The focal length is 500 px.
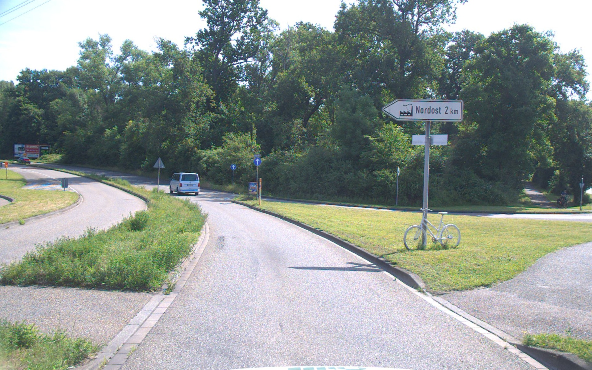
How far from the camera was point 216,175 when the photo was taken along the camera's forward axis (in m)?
57.8

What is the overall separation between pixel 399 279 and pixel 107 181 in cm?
5780

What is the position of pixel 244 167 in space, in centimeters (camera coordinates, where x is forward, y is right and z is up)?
(5249, -592, 148)

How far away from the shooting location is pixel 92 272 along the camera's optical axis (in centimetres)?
713

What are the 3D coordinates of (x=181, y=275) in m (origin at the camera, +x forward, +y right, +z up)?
(8.65, -2.07, -1.54)

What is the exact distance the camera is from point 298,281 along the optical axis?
888cm

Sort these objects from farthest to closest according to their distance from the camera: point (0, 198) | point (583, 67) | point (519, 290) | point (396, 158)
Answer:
point (583, 67), point (396, 158), point (0, 198), point (519, 290)

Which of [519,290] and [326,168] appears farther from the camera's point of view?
[326,168]

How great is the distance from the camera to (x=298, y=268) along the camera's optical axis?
1026cm

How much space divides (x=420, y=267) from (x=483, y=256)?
2.38 metres

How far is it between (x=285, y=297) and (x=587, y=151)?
57.1 m

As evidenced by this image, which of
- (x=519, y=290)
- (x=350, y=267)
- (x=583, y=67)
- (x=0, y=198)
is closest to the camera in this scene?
(x=519, y=290)

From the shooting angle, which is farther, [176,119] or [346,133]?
[176,119]

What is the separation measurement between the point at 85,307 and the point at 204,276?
287cm

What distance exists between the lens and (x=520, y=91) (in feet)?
141

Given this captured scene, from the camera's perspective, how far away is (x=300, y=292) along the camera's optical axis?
7887 mm

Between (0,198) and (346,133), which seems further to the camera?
(346,133)

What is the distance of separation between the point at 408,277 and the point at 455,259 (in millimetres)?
2196

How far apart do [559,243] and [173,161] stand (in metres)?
58.4

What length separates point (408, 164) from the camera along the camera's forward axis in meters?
41.5

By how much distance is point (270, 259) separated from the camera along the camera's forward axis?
1141 centimetres

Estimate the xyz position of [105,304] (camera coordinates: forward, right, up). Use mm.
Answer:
(6671, -2612, -1559)

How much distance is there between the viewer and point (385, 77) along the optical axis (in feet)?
176
